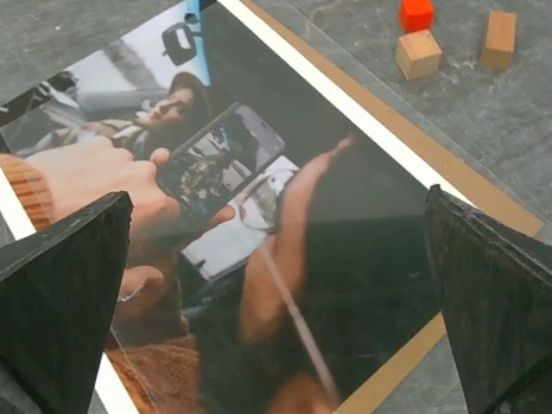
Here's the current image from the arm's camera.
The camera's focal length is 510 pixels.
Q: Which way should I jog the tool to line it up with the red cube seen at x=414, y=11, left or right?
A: The answer is right.
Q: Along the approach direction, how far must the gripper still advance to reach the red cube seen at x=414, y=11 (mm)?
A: 327 millimeters ahead.
